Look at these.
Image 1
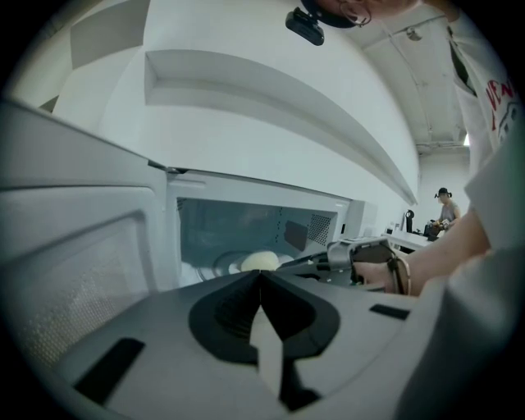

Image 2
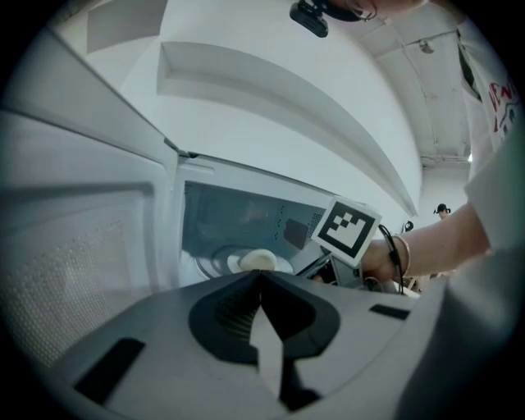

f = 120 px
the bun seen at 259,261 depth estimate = 24 centimeters
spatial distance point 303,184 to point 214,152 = 38 centimeters
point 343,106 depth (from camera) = 42 centimeters
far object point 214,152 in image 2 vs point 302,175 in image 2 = point 302,175 in image 2
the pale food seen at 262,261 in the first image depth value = 25 centimeters
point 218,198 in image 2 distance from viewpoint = 39 centimeters
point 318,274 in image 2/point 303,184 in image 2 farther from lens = point 303,184 in image 2
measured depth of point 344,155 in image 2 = 67 centimeters
